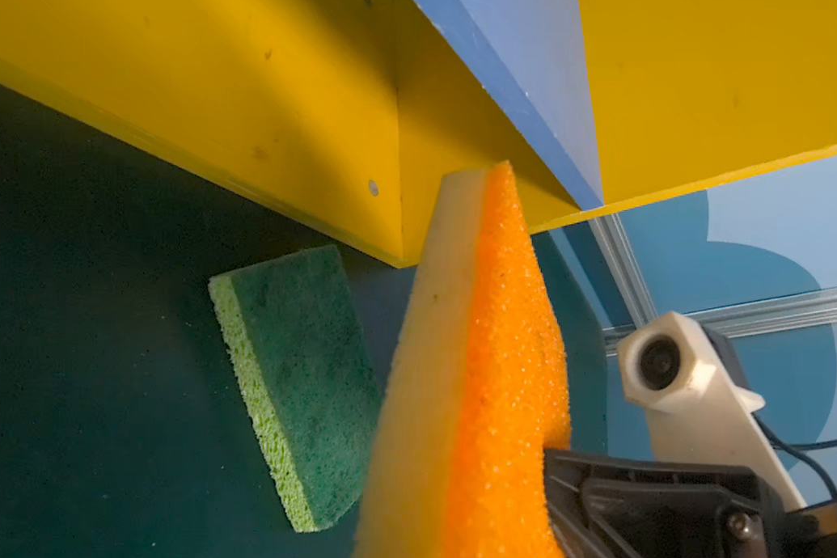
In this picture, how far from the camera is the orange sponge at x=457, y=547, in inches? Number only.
2.9
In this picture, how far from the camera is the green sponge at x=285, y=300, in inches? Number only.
9.5
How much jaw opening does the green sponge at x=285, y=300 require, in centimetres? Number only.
6.7
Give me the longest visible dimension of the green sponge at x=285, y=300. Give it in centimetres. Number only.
11.4
